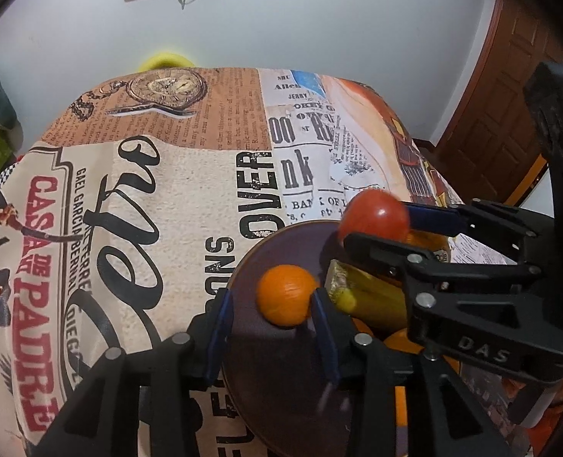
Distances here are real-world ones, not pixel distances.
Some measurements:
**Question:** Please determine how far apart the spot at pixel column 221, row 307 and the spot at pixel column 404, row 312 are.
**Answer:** The vector from the spot at pixel column 221, row 307 to the spot at pixel column 404, row 312 has a length of 11.5 cm.

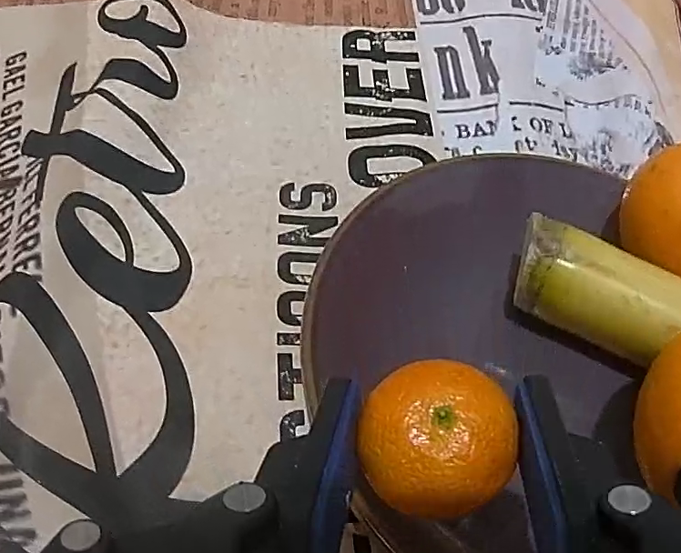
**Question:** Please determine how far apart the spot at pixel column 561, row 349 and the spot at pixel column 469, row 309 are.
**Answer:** The vector from the spot at pixel column 561, row 349 to the spot at pixel column 469, row 309 has a length of 3.5 cm.

